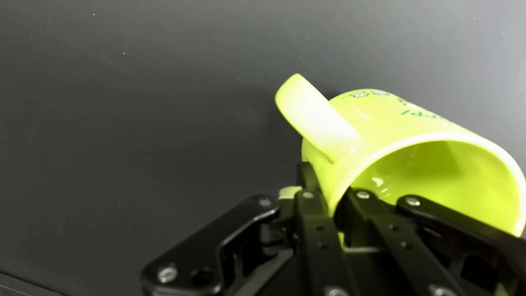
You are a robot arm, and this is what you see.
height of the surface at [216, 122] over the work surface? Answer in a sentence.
Its height is 0 millimetres.

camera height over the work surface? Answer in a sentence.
The camera is at 240 millimetres.

